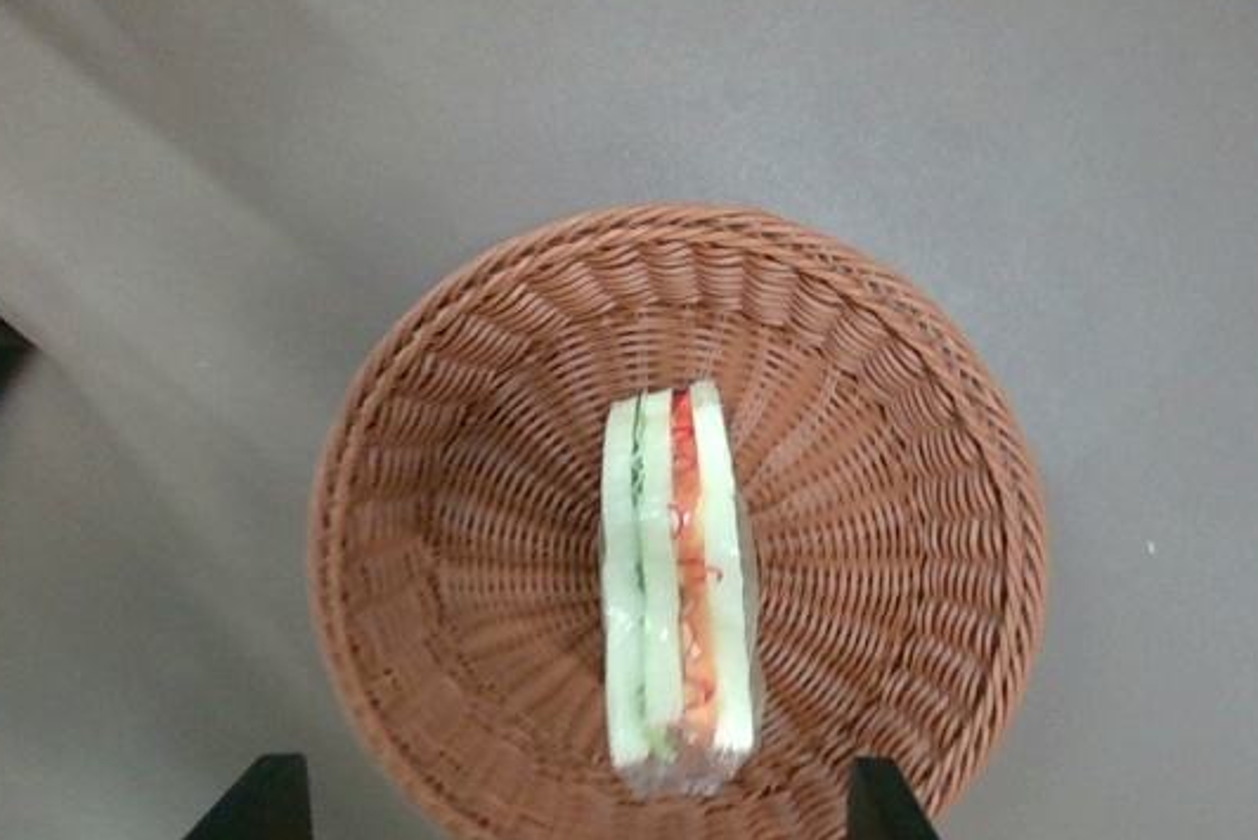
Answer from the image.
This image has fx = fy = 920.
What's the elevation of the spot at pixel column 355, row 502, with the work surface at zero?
It's 4.7 cm up.
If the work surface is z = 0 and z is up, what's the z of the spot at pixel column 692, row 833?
It's 3.2 cm up.
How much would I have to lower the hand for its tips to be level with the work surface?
The drop is 25.5 cm.
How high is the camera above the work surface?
The camera is at 40.4 cm.
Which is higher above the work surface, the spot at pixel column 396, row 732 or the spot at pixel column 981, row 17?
The spot at pixel column 396, row 732 is higher.
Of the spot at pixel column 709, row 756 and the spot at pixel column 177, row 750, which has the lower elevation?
The spot at pixel column 177, row 750 is lower.
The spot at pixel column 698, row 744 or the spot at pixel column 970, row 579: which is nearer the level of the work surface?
It's the spot at pixel column 970, row 579.
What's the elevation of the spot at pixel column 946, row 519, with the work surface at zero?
It's 2.3 cm up.
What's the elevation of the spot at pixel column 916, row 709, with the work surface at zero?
It's 3.1 cm up.
